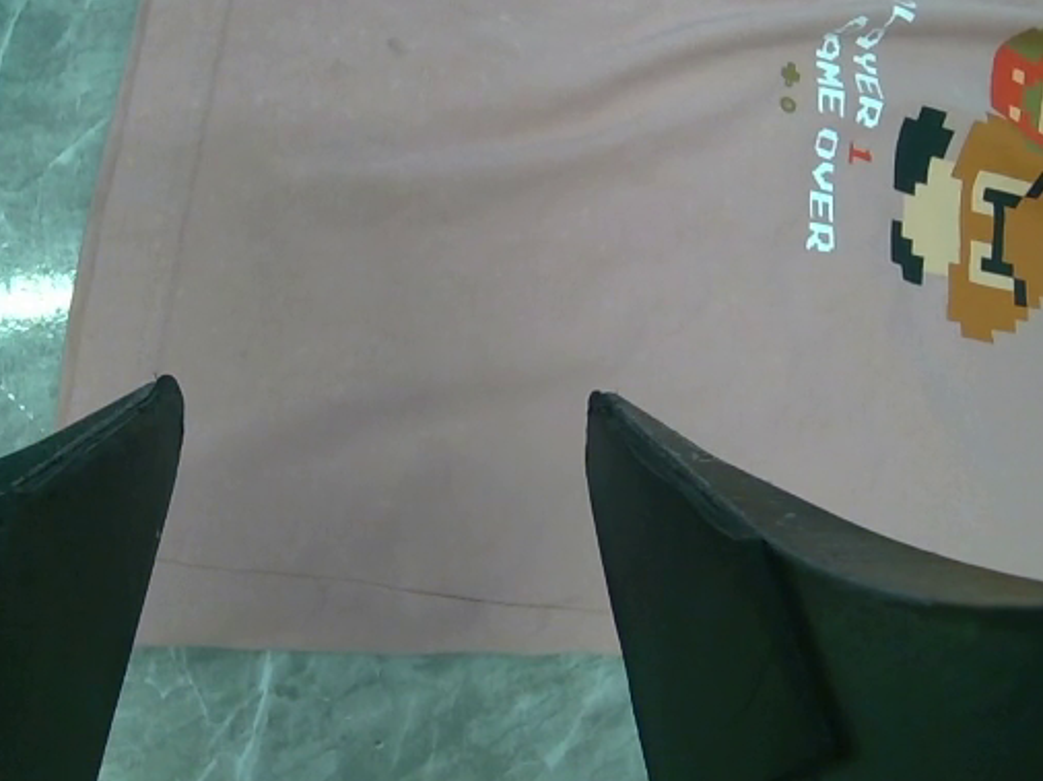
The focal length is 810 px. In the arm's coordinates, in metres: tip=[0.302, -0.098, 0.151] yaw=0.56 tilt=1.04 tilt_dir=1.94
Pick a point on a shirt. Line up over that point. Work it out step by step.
Shirt: at (541, 120)
Going straight down, the gripper lands at: (279, 408)
Offset right in the picture ≈ 0.099 m
Offset up in the picture ≈ 0.114 m
Picture right, in the arm's axes = (cos(yaw), sin(yaw)) = (cos(0.56), sin(0.56)) = (0.847, 0.531)
Picture up, in the arm's axes = (-sin(yaw), cos(yaw)) = (-0.531, 0.847)
Move = offset right × picture right + offset up × picture up = 0.099 × (0.847, 0.531) + 0.114 × (-0.531, 0.847) = (0.023, 0.149) m
New position = tip + move = (0.302, -0.098) + (0.023, 0.149) = (0.325, 0.051) m
Length of the move = √(0.023² + 0.149²) = 0.151 m
Lined up to begin with (within 0.02 m)? 0.151 ≥ 0.02, so no
